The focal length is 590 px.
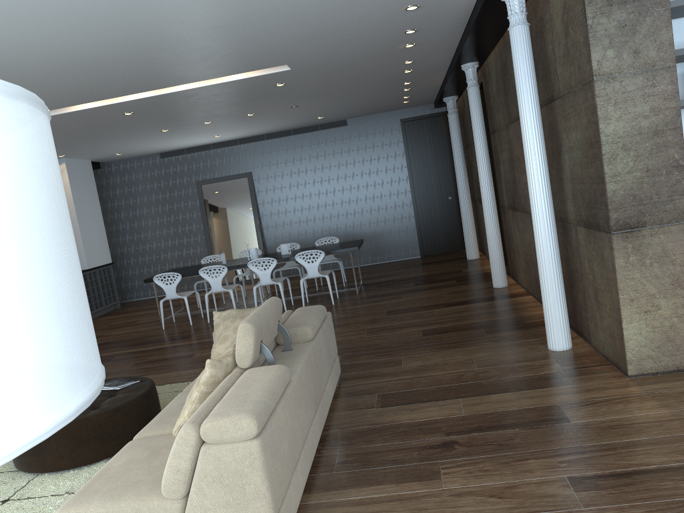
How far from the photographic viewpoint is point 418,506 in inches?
113

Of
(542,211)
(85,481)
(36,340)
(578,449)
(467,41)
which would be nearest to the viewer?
(36,340)

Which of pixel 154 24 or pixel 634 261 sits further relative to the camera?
pixel 154 24

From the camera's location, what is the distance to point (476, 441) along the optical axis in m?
3.47

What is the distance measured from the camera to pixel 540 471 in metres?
3.01

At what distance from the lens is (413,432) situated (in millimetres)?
3729

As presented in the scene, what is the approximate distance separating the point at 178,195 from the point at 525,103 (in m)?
9.23

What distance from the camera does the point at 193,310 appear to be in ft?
33.0

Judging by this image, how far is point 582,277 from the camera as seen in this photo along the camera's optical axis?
4741 mm

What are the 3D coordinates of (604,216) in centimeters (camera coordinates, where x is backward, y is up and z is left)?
(-400, 27, -177)

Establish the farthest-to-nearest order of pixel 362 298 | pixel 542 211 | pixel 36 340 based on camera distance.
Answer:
pixel 362 298 > pixel 542 211 > pixel 36 340

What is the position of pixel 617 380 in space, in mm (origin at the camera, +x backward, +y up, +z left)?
(-4023, -842, -1871)

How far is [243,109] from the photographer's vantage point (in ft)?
28.6

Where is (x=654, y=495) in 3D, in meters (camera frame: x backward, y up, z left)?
(-2.65, -1.07, -1.40)

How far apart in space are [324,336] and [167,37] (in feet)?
8.80

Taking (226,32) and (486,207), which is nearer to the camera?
(226,32)

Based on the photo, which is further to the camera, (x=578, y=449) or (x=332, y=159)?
(x=332, y=159)

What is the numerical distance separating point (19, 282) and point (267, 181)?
11.8 m

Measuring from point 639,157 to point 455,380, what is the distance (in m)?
2.04

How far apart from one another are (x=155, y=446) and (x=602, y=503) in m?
2.22

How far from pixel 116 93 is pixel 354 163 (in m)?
6.29

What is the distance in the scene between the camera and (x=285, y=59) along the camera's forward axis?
6.11m

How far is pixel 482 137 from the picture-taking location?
7549 mm
